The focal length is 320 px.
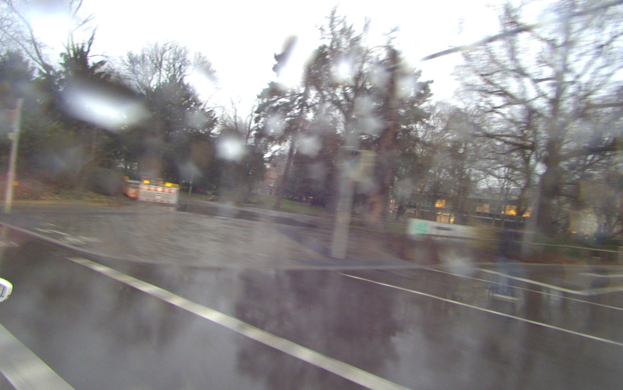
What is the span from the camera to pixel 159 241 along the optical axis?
8716 mm

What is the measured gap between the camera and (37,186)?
45.3 ft

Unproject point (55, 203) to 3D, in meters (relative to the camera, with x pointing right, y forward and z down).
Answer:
(-10.49, 13.05, -0.01)

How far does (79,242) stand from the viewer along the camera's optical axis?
7498 millimetres

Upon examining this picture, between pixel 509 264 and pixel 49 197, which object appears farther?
pixel 49 197

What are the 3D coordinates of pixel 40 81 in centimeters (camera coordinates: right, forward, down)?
(-1628, 1912, -699)

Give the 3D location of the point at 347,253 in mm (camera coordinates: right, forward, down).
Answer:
(1151, 10782, 1592)

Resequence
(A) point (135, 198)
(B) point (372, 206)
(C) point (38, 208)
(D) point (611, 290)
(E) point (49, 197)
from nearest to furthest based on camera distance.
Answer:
(D) point (611, 290) < (C) point (38, 208) < (E) point (49, 197) < (A) point (135, 198) < (B) point (372, 206)

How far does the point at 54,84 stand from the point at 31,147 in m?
13.8

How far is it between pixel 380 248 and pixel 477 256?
12.4 ft

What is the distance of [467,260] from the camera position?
11738 millimetres

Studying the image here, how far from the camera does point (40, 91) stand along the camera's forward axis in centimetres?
1879

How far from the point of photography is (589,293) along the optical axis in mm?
8981

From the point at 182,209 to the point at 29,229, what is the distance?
1227 centimetres

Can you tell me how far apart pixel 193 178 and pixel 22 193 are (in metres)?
36.8

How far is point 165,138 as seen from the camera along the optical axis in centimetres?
4058

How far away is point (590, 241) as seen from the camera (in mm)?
23811

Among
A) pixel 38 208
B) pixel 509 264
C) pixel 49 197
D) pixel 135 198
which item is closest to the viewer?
pixel 509 264

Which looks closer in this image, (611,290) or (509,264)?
(509,264)

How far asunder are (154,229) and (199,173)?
3924cm

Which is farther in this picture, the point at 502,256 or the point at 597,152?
the point at 597,152

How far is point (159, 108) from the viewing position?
38.7 metres

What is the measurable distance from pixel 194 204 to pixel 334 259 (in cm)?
1432
